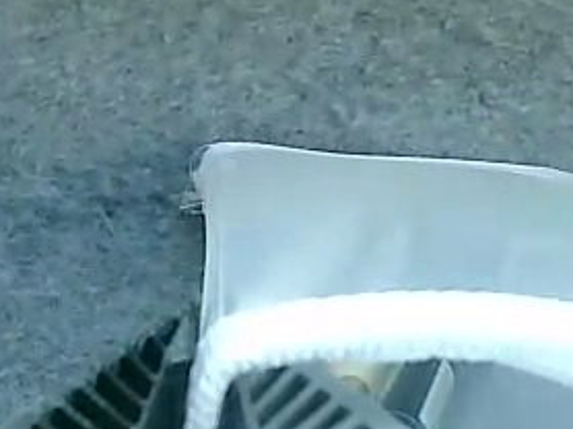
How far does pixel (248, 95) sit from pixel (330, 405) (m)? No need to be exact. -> about 0.21 m
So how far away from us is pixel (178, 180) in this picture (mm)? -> about 303 mm
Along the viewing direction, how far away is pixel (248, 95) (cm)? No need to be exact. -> about 32 cm
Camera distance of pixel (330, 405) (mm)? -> about 114 mm
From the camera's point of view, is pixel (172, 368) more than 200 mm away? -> no
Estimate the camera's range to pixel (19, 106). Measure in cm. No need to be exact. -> about 31 cm
